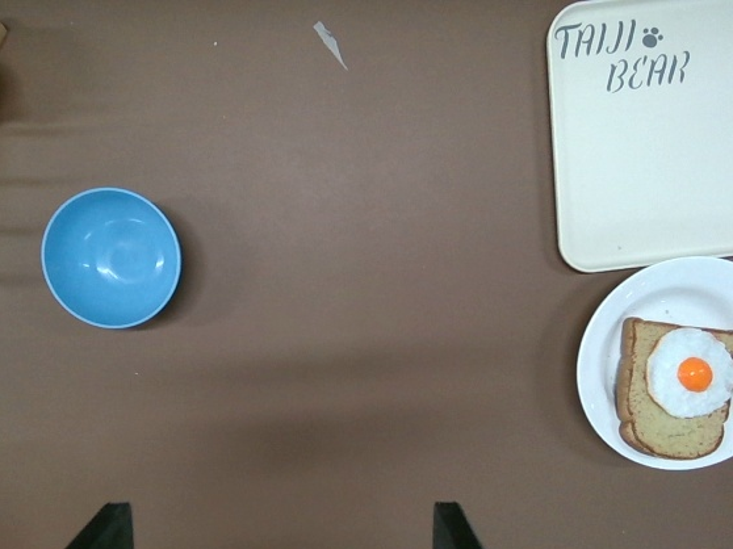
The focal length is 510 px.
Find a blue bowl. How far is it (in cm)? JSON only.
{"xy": [109, 246], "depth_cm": 52.1}
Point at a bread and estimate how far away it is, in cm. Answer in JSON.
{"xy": [658, 434], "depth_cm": 51.4}
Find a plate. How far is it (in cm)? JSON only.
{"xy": [687, 292], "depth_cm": 51.6}
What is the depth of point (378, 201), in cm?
52.5
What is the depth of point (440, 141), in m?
0.517
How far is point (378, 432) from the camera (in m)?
0.555
